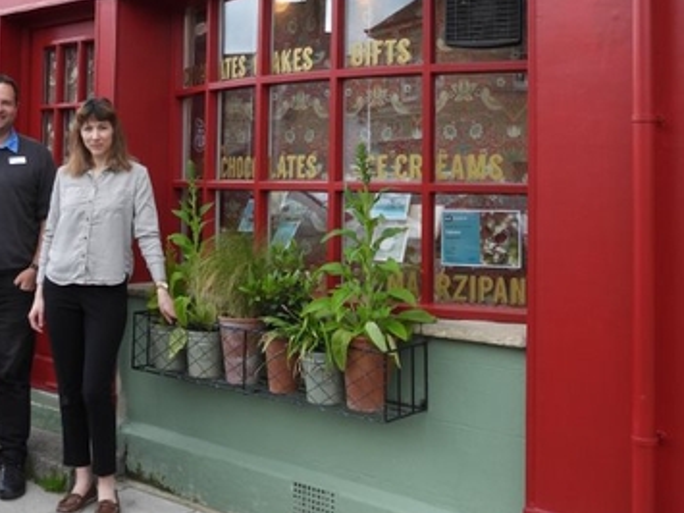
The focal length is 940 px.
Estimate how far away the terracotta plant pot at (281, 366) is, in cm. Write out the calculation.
Edge pixels: (278, 337), (284, 395)
Actual size ≈ 25.1 cm
Size in the image = √((284 − 278)² + (395 − 337)²) = 58 px
Distance = focal length × actual size ÷ size in the image = 940 × 25.1 ÷ 58 = 406.8 cm
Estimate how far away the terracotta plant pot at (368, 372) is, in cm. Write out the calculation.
Edge pixels: (365, 340), (361, 414)
Actual size ≈ 29.2 cm
Size in the image = √((365 − 361)² + (414 − 340)²) = 74 px
Distance = focal length × actual size ÷ size in the image = 940 × 29.2 ÷ 74 = 370.9 cm
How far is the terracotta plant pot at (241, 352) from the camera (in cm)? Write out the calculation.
Edge pixels: (239, 318), (241, 387)
Actual size ≈ 30.6 cm
Size in the image = √((241 − 239)² + (387 − 318)²) = 69 px
Distance = focal length × actual size ÷ size in the image = 940 × 30.6 ÷ 69 = 416.9 cm
